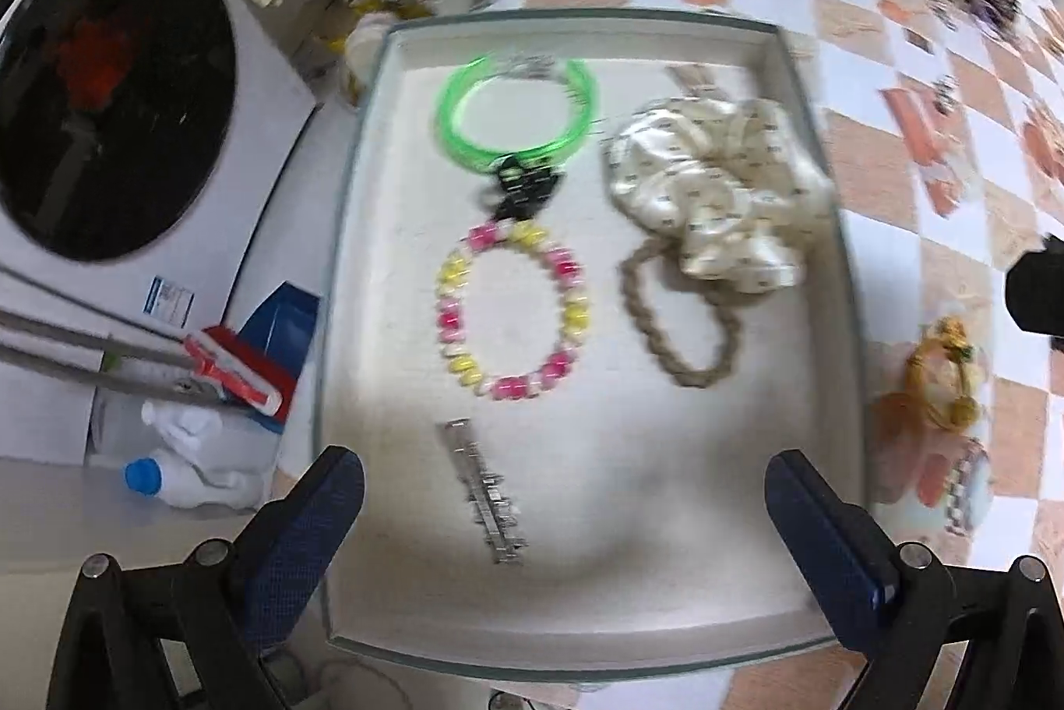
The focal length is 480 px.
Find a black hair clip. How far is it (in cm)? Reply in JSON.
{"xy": [527, 186], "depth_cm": 19.7}
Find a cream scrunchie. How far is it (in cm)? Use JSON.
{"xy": [718, 175], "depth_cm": 17.9}
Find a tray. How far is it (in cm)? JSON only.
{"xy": [657, 563], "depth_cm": 17.3}
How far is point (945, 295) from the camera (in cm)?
20.0
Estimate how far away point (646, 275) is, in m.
0.203
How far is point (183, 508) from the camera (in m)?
0.557
